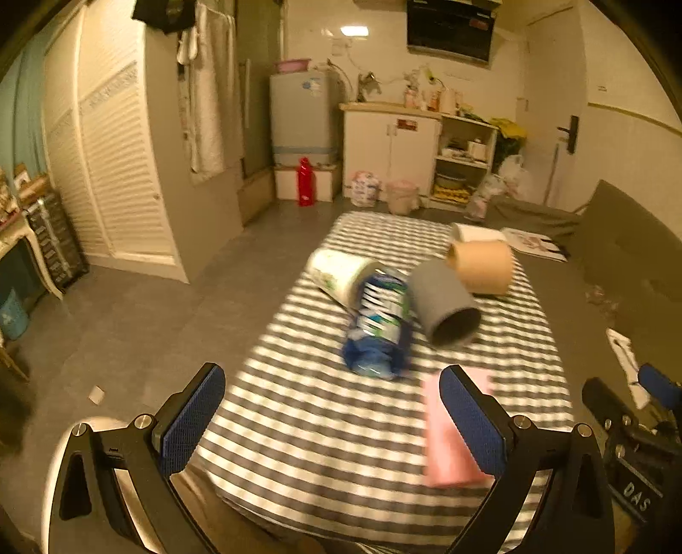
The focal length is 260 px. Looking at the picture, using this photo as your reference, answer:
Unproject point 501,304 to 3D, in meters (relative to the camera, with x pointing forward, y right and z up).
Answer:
(0.340, 0.259, -0.019)

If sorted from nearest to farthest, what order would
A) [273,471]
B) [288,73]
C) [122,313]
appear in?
[273,471]
[122,313]
[288,73]

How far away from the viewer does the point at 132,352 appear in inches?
33.46

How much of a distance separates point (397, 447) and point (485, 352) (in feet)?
0.537

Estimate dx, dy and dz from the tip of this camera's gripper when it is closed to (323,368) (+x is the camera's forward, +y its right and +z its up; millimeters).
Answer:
(134, -8, -45)

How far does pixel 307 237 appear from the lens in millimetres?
1556

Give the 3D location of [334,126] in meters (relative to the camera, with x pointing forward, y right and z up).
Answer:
(1.733, 0.021, 1.271)

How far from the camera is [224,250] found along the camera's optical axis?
144.8 centimetres

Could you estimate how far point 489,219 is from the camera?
103.9cm

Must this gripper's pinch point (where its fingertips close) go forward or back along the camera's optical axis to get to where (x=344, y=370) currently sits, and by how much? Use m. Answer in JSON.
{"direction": "forward", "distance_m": 0.132}

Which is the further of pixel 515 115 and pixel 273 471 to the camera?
pixel 515 115

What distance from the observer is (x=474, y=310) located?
266mm

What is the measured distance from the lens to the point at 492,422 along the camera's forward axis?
0.063 meters

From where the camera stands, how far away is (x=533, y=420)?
0.633ft

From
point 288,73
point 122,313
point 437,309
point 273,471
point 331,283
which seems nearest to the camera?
point 273,471

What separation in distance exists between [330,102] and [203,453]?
2.071 metres

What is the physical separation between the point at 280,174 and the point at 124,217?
1257 mm

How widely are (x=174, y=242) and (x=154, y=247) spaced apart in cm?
23.6

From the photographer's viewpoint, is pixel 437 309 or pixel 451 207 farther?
pixel 451 207

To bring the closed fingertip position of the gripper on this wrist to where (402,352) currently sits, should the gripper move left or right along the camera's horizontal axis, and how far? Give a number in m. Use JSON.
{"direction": "right", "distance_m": 0.063}

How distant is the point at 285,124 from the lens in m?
1.682

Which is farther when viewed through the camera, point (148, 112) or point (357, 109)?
point (357, 109)

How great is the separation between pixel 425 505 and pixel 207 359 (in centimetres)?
89.6

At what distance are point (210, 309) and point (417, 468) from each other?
107.8cm

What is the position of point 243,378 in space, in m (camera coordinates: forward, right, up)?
(0.252, -0.091, -0.090)

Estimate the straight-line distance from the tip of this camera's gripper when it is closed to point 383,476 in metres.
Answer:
0.132

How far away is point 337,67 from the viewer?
5.531 ft
